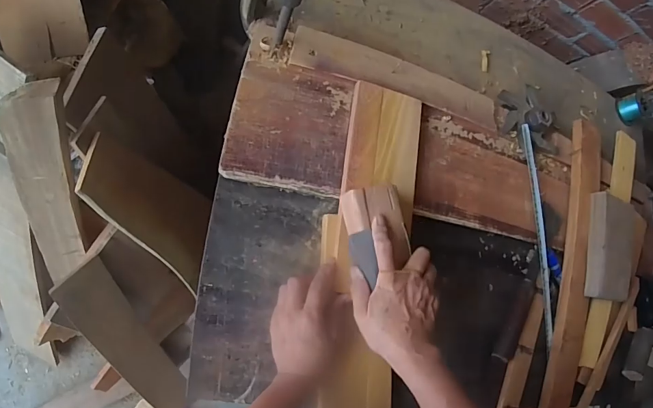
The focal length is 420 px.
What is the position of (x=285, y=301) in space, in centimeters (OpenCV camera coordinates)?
(-4.8, 11.1, 47.2)

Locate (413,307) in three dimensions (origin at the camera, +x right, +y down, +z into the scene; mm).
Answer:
(92, 108, 428)

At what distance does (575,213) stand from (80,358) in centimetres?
130.3

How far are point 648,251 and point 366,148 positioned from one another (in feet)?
2.319

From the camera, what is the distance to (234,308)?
486 mm

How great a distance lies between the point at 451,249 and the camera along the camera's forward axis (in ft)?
1.974

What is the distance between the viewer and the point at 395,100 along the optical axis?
0.560m

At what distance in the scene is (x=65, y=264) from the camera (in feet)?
2.471

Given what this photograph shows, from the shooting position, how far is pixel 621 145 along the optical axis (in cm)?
70.2

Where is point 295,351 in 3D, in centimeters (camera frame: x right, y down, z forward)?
(-3.7, 16.6, 45.8)

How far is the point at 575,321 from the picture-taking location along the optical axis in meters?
0.591

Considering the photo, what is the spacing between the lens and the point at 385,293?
43.7cm

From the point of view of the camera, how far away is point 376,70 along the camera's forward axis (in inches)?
22.64

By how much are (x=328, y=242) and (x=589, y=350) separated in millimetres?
517

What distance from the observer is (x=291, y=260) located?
1.712 ft
